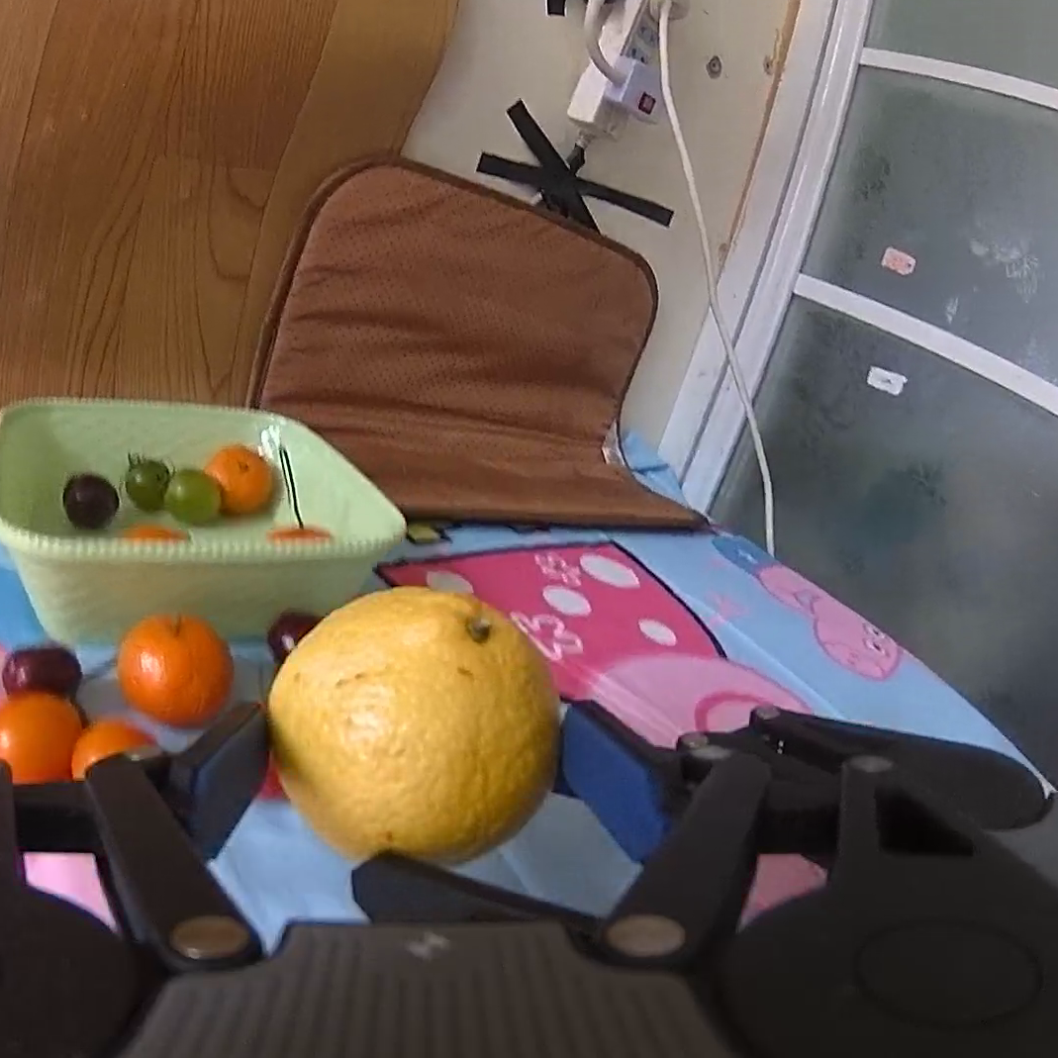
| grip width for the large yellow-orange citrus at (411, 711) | 5.6 centimetres |
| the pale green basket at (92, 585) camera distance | 24.7 centimetres |
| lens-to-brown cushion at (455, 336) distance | 58.5 centimetres |
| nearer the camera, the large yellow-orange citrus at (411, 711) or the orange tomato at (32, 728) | The large yellow-orange citrus |
